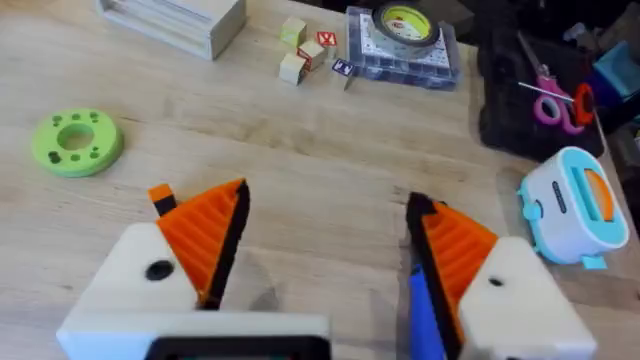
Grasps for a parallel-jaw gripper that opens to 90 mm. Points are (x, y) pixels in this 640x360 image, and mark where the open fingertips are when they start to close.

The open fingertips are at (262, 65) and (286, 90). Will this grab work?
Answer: No

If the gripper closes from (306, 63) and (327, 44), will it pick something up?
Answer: No

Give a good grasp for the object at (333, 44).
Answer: [[296, 46], [325, 73]]

